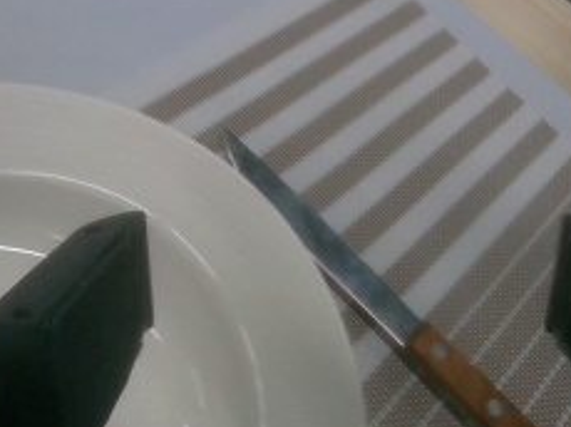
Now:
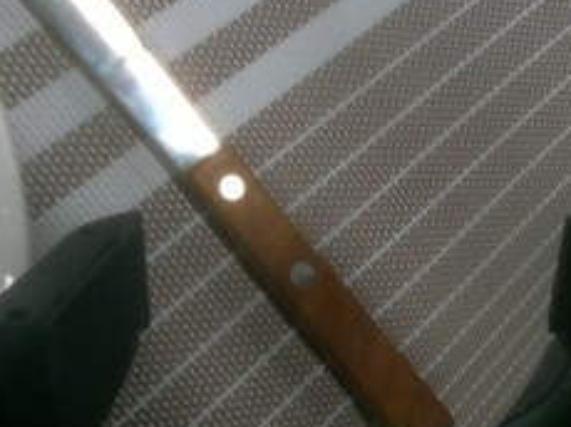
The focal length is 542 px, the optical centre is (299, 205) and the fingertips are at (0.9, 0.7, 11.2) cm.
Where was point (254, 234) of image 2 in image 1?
[457, 381]
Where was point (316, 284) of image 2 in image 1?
[506, 414]
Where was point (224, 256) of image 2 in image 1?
[435, 403]
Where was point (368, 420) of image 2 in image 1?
out of view
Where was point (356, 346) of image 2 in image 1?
out of view
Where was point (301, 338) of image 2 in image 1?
out of view
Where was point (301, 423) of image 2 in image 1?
out of view
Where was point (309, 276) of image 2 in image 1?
[499, 409]
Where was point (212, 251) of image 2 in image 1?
[426, 400]
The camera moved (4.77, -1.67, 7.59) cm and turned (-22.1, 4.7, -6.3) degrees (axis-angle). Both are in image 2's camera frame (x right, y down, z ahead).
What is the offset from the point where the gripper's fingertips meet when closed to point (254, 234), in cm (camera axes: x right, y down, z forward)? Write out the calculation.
Same point in image 1: (457, 381)
Lens distortion: small
Corrected for the turn = (457, 381) rotated by (22.1, -4.7, 6.3) degrees = (395, 178)
Parallax in x = 395 - 254 = 141 px
Pixels from centre = 395 - 299 = 96 px
Depth = (focal length × move right - pixels from centre × move ahead) / parallax = (542 × 4.77 - 96 × 7.59) / 141 = (2585.34 - 728.64) / 141 = 1856.7 / 141 = 13.2 cm
Right of the camera = (x - centre x) × depth / focal length = (254 - 299) × 13.2 / 542 = -1.1 cm
Down from the camera = (y - centre y) × depth / focal length = (234 - 205) × 13.2 / 542 = 0.7 cm
Offset = (right, down, depth) - fingertips = (-1.1, 0.7, 13.2) - (0.9, 0.7, 11.2) = (-2.0, 0.0, 2.0) cm
Is that point where the fingertips would close? no
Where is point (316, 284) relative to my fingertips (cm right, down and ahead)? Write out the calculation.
Same point in image 1: (506, 414)
Lens distortion: small
Corrected for the turn = (506, 414) rotated by (22.1, -4.7, 6.3) degrees = (433, 210)
Parallax in x = 433 - 316 = 117 px
Pixels from centre = 433 - 299 = 134 px
Depth = (focal length × move right - pixels from centre × move ahead) / parallax = (542 × 4.77 - 134 × 7.59) / 117 = (2585.34 - 1017.06) / 117 = 1568.28 / 117 = 13.4 cm
Right of the camera = (x - centre x) × depth / focal length = (316 - 299) × 13.4 / 542 = 0.4 cm
Down from the camera = (y - centre y) × depth / focal length = (284 - 205) × 13.4 / 542 = 2.0 cm
Offset = (right, down, depth) - fingertips = (0.4, 2.0, 13.4) - (0.9, 0.7, 11.2) = (-0.5, 1.3, 2.2) cm
Is that point where the fingertips would close? no
